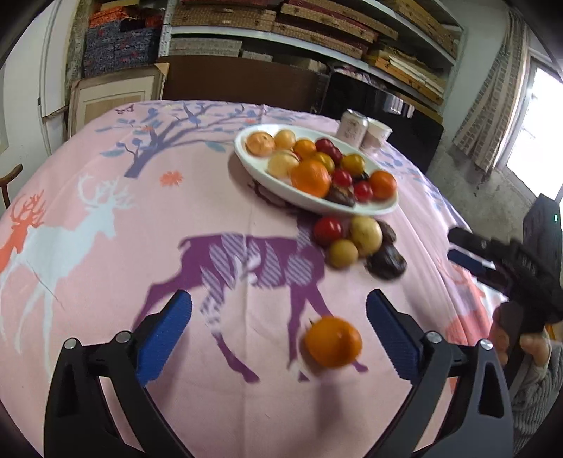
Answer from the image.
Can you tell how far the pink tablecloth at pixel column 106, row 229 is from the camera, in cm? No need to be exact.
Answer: 17
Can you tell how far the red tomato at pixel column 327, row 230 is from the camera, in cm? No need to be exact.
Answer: 21
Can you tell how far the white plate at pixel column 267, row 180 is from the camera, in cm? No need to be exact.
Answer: 22
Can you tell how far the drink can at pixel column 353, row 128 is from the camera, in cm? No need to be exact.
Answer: 43
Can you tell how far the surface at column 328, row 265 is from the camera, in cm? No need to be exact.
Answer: 21
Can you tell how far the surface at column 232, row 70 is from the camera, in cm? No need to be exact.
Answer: 88
